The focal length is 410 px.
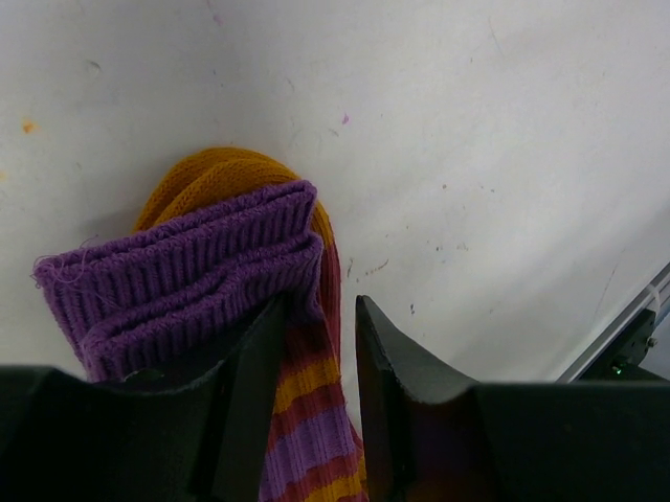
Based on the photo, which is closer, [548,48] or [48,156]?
[48,156]

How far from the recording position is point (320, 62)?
0.461 feet

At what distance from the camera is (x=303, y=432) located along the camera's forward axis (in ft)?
0.530

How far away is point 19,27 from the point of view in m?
0.095

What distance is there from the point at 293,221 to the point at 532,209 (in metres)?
0.181

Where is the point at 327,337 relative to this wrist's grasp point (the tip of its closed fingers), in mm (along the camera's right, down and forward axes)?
(3, 14, 7)

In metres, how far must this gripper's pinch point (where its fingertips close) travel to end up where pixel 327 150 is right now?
0.056

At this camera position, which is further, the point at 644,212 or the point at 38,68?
the point at 644,212

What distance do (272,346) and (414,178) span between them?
3.89 inches

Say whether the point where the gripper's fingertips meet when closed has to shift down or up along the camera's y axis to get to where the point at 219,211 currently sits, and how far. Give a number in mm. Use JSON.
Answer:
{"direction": "up", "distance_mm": 30}

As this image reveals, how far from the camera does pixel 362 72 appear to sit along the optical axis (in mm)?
151

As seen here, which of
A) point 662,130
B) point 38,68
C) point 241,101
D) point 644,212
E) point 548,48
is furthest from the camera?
point 644,212

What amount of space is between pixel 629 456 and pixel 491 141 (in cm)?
19.9

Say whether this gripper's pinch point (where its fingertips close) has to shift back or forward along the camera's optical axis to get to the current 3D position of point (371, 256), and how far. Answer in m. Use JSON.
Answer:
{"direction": "forward", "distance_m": 0.033}

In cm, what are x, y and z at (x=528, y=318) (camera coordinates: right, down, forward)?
(13.8, 4.6, 28.9)

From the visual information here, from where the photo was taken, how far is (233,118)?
13.0 cm

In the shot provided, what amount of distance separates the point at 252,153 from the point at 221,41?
34mm

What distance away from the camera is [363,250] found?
17.9cm

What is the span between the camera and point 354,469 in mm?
176

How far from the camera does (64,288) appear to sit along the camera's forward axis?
0.096 metres

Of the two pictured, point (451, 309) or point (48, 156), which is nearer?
point (48, 156)

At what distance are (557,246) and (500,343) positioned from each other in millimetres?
78

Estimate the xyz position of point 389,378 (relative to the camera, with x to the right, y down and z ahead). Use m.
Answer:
(0.010, 0.023, 0.075)

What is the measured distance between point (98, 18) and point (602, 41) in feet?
0.859

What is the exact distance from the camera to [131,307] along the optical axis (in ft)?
0.348

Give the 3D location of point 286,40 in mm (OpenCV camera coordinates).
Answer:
(-15, -69, 131)

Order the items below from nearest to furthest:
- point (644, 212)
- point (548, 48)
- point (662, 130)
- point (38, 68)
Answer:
point (38, 68), point (548, 48), point (662, 130), point (644, 212)
